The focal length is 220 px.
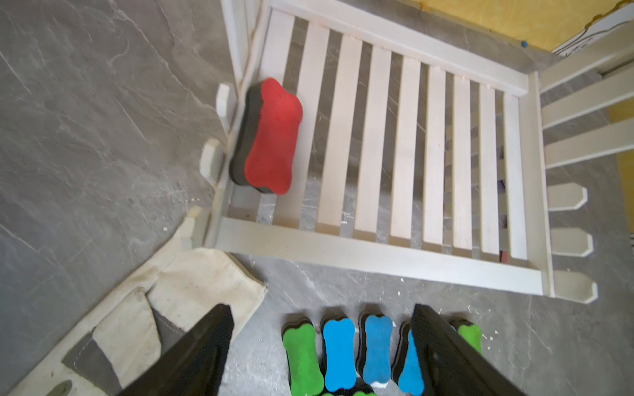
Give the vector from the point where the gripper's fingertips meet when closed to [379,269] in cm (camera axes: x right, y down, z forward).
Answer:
(4.4, 0.2, 6.4)

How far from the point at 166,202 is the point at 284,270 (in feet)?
0.529

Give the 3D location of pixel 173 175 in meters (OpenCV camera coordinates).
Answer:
(-0.176, -0.019, 0.269)

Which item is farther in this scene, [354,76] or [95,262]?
[95,262]

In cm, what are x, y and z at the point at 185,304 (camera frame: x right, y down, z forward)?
(-14.6, 11.6, 24.2)

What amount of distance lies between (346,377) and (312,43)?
33.4 centimetres

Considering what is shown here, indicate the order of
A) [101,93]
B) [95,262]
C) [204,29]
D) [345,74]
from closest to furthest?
[345,74], [95,262], [101,93], [204,29]

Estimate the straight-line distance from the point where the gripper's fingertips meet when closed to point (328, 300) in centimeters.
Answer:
20.9

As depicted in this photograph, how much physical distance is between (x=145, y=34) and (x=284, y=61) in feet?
0.800

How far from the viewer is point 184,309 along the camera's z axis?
0.241 meters

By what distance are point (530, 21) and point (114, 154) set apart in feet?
2.522

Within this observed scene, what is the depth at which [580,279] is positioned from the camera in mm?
178

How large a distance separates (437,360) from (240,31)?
0.583 ft

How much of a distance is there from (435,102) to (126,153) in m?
0.345

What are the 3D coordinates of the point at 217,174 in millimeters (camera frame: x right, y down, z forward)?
(-60, -10, 132)

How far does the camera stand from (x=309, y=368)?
0.250 m

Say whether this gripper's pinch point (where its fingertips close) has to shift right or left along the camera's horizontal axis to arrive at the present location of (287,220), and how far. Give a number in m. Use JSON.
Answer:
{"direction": "left", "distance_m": 0.022}

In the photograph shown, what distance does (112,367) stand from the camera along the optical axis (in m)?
0.220

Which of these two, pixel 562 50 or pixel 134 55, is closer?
pixel 134 55

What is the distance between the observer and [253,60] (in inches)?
6.24

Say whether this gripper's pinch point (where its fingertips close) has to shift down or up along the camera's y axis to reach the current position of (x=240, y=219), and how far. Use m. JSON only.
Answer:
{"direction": "up", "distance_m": 0.033}

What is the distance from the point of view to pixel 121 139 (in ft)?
0.860

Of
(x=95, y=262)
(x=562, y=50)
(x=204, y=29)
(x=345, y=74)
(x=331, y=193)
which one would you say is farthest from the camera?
(x=562, y=50)

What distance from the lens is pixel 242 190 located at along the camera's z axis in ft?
0.500

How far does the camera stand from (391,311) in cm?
30.5

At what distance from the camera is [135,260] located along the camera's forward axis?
0.246 m
